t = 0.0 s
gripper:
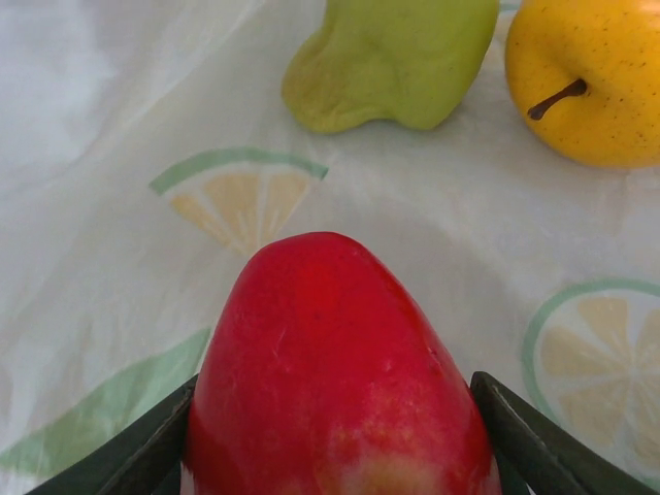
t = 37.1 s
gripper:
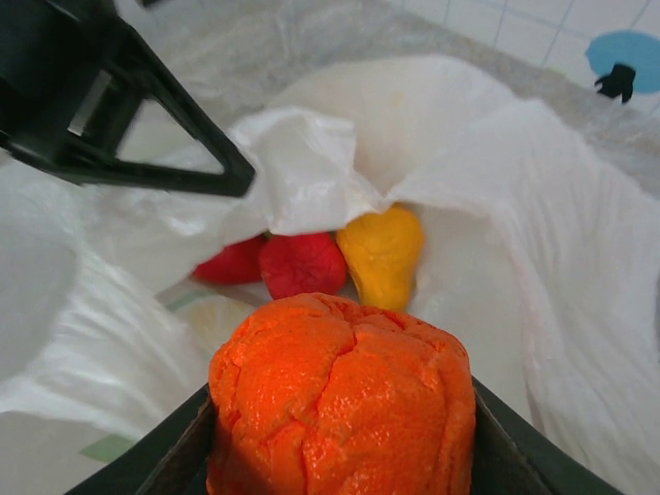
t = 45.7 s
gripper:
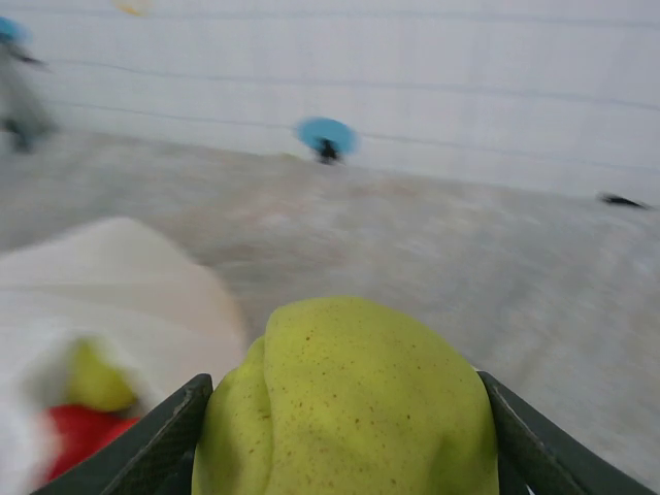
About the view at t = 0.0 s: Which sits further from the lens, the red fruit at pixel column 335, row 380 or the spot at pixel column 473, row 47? Comparing how far the spot at pixel column 473, row 47 and the red fruit at pixel column 335, row 380 are from the camera, the farther is the spot at pixel column 473, row 47.
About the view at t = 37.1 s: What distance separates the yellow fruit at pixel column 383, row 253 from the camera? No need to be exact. From where the picture was taken, the yellow fruit at pixel column 383, row 253 is about 28 centimetres away.
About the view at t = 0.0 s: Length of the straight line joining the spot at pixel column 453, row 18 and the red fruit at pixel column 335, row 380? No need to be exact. From the spot at pixel column 453, row 18 to the red fruit at pixel column 335, row 380 it is 13 centimetres.
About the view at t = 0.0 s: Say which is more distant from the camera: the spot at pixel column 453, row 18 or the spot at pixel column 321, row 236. Comparing how far the spot at pixel column 453, row 18 and the spot at pixel column 321, row 236 are from the camera, the farther is the spot at pixel column 453, row 18.
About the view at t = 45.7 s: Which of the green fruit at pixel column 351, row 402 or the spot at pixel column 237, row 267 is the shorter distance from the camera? Of the green fruit at pixel column 351, row 402 and the spot at pixel column 237, row 267, the lower depth value goes to the green fruit at pixel column 351, row 402.
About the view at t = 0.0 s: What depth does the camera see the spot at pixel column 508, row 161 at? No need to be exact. The camera sees the spot at pixel column 508, row 161 at a depth of 17 centimetres.
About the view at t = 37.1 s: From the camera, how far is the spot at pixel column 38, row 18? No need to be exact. The image puts the spot at pixel column 38, row 18 at a depth of 13 centimetres.
